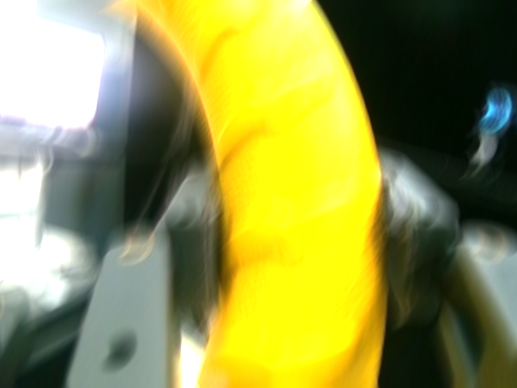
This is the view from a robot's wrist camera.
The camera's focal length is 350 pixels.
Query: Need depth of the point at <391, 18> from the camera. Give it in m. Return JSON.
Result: {"value_m": 1.09}
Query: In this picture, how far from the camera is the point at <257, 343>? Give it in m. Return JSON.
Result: {"value_m": 0.08}
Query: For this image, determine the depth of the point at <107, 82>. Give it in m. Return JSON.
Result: {"value_m": 1.77}
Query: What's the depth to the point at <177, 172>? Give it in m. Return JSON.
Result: {"value_m": 1.50}
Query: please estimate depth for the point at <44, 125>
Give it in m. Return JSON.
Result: {"value_m": 1.65}
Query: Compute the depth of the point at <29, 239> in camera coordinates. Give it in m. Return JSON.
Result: {"value_m": 1.78}
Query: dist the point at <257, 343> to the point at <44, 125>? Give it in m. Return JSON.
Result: {"value_m": 1.89}
